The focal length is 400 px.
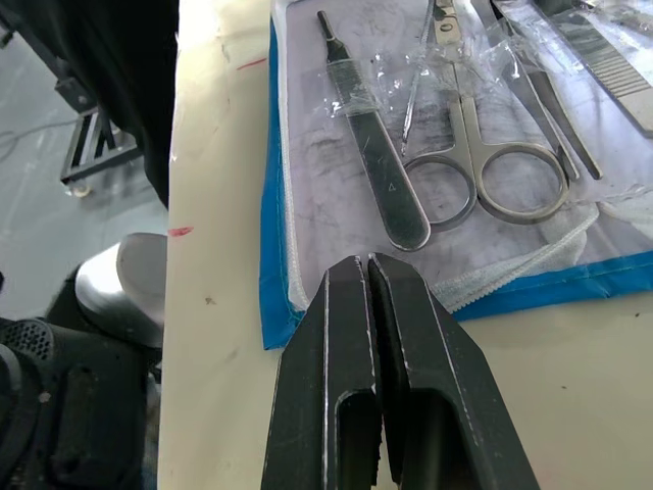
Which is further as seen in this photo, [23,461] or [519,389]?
[23,461]

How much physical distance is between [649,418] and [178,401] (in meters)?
0.10

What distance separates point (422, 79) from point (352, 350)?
0.360 feet

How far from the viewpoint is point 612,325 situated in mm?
81

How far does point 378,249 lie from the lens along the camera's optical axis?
4.18 inches

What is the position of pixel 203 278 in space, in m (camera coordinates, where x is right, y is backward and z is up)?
(-0.036, -0.119, -0.011)

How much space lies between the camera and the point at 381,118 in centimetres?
13.0

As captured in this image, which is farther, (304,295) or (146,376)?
(146,376)

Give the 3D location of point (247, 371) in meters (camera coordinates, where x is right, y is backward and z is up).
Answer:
(-0.019, -0.097, -0.031)

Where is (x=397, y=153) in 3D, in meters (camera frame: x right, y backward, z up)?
(0.021, -0.120, 0.027)

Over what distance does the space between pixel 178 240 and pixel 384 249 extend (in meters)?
0.07

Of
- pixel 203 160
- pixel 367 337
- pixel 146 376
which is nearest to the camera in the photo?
pixel 367 337

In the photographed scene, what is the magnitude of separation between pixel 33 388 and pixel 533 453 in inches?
8.74

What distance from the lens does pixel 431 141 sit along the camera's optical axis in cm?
12.1

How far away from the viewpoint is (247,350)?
0.329 ft

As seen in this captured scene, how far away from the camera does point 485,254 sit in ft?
0.32

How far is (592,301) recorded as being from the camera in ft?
0.28

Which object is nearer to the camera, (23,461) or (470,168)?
(470,168)

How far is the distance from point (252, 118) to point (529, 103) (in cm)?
10.1

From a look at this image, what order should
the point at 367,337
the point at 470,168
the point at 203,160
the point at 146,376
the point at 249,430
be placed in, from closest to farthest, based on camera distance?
the point at 367,337 → the point at 249,430 → the point at 470,168 → the point at 203,160 → the point at 146,376

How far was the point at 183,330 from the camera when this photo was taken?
110mm

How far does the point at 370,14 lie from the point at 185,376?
0.521ft

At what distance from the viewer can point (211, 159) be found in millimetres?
155
